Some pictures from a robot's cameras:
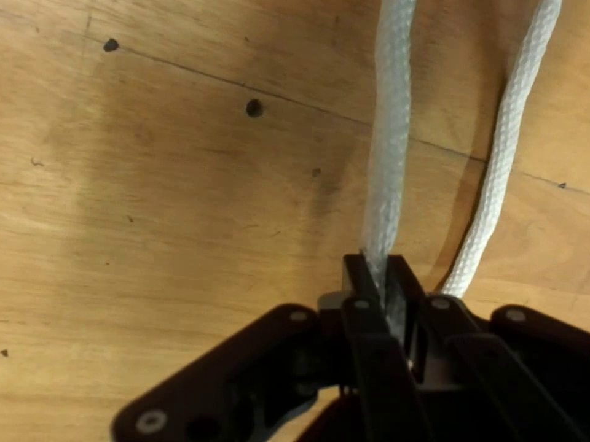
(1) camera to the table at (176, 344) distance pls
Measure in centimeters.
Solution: 26.2 cm
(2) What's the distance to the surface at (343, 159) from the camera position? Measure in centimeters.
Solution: 25.4 cm
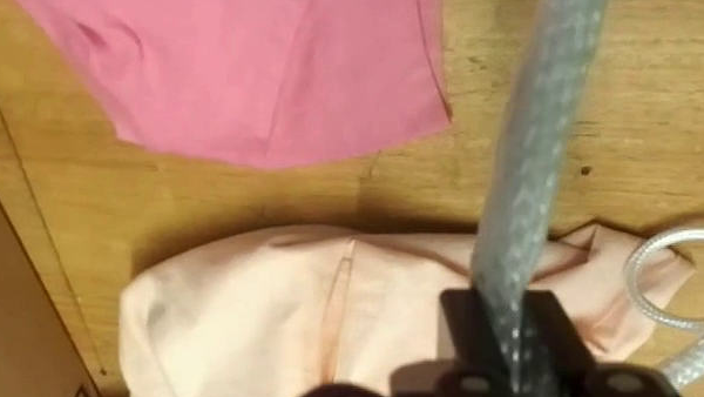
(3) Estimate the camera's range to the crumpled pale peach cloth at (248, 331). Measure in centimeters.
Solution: 40.0 cm
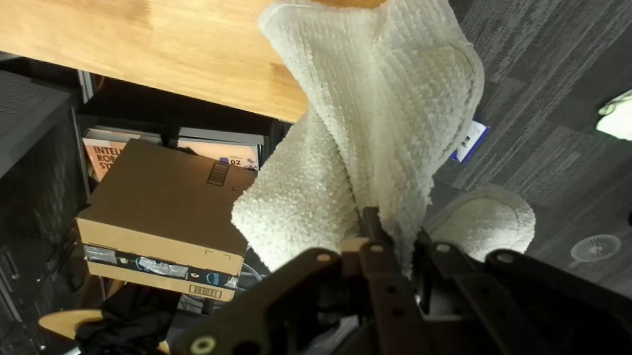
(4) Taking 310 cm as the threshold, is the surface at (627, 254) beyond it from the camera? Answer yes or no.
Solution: no
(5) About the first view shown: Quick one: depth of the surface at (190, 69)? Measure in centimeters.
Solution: 21.4 cm
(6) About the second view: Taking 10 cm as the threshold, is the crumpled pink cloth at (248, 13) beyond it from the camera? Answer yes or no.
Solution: yes
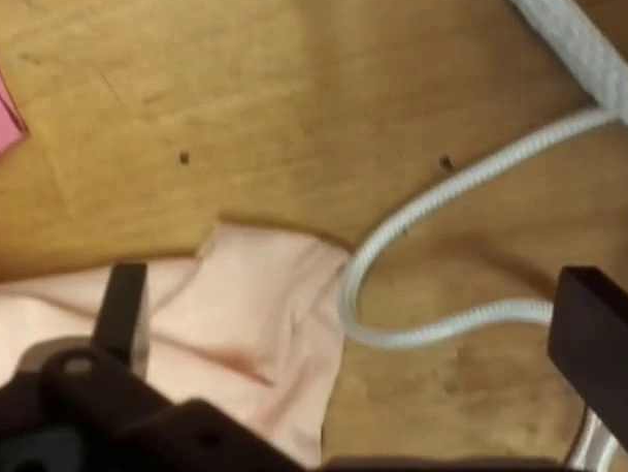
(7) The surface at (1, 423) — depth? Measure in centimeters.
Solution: 10.6 cm
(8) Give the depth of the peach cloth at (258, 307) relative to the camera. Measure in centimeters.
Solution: 27.8 cm
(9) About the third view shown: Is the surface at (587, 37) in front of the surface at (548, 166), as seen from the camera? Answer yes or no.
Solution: yes
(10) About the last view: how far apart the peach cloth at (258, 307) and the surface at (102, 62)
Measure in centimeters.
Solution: 10.7 cm
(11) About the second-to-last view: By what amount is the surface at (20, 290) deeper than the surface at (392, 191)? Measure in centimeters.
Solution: 114.7 cm
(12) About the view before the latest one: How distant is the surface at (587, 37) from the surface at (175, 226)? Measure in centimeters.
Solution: 144.1 cm
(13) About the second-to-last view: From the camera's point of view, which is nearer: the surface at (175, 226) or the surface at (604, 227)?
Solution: the surface at (175, 226)
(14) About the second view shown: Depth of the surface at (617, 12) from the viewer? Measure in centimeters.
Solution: 32.9 cm
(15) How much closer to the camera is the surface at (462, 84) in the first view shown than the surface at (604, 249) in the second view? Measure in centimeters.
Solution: 12.1 cm
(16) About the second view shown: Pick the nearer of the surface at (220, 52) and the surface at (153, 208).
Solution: the surface at (220, 52)
